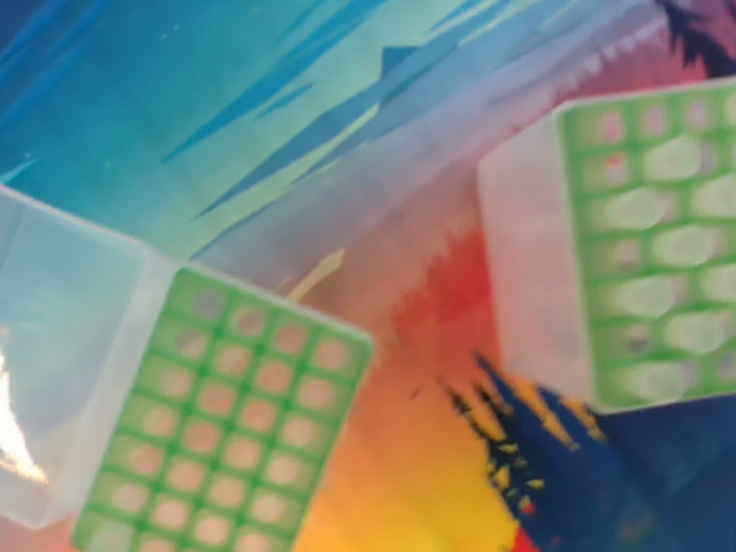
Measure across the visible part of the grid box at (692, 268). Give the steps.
Real span: about 12.3 cm
Edge pixels: (668, 89), (709, 396)
Apparent span = sqrt((709 - 668)^2 + (396 - 89)^2) = 310 px
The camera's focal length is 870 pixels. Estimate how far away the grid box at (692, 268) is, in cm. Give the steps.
Distance from the camera = focal length * real span / apparent span = 870 * 12.3 / 310 = 34.5 cm
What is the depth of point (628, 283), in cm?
34.6
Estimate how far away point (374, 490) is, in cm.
48.9
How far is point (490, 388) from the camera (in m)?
0.49
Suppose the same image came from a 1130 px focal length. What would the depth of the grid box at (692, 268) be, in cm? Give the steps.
Distance from the camera = focal length * real span / apparent span = 1130 * 12.3 / 310 = 44.8 cm
